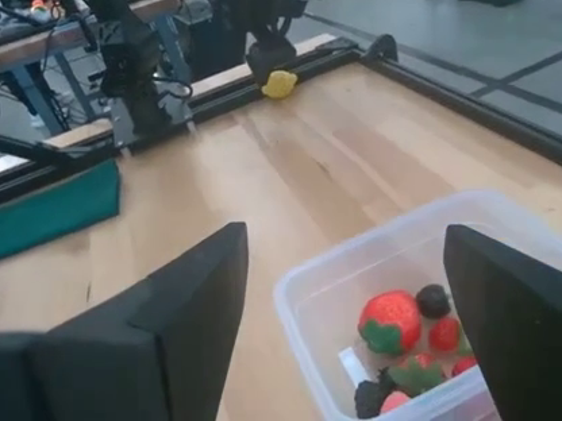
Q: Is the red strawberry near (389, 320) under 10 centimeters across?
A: Yes.
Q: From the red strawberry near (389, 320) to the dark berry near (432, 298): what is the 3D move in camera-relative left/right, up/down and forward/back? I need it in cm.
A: Right 3.9 centimeters, up 0.6 centimeters, forward 3.1 centimeters.
